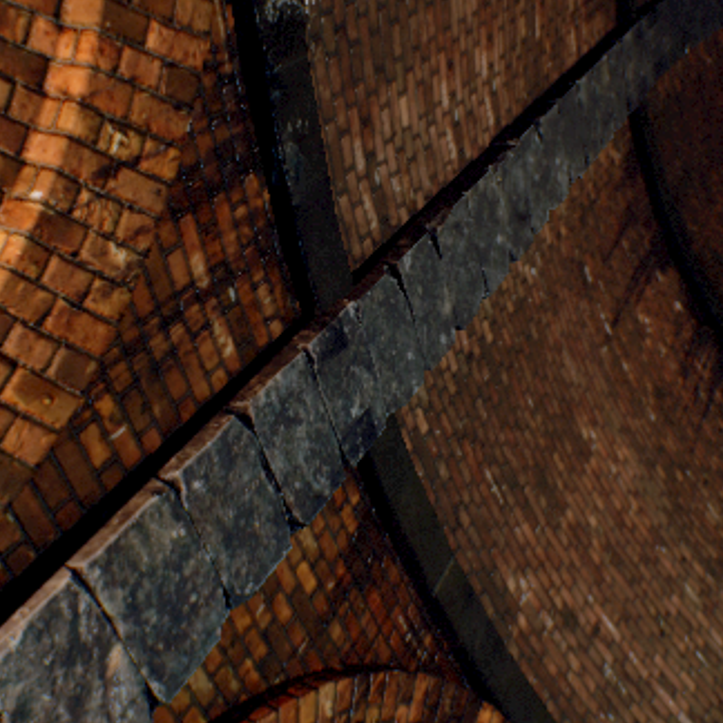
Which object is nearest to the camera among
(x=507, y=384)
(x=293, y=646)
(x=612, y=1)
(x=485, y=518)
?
(x=293, y=646)

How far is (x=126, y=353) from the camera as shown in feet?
7.80

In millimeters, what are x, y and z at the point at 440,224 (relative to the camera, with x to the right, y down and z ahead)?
(410, -728, 3692)

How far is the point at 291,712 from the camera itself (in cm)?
304

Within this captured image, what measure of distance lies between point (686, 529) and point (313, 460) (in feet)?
14.6

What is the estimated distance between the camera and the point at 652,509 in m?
5.99

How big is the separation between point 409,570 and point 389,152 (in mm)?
2166

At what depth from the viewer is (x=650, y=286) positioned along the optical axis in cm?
687

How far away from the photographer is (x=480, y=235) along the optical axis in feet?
13.3

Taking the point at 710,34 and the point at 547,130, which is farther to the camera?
the point at 710,34

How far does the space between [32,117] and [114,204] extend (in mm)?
317

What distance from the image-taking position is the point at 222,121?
8.17 ft

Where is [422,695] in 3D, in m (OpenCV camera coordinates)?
(0.30, 1.62, 3.71)

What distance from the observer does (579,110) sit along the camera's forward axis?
16.9 ft

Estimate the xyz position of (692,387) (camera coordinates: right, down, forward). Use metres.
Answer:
(3.17, 0.21, 7.03)

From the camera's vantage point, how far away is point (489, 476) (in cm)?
458

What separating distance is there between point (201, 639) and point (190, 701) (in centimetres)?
41

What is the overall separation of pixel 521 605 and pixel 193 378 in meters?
2.95

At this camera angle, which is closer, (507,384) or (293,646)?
(293,646)

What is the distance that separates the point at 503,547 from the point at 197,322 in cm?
278

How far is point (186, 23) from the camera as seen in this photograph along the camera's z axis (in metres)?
2.04

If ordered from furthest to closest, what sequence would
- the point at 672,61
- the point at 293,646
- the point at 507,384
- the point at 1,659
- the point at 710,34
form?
1. the point at 710,34
2. the point at 672,61
3. the point at 507,384
4. the point at 293,646
5. the point at 1,659

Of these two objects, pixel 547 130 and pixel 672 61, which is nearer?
pixel 547 130
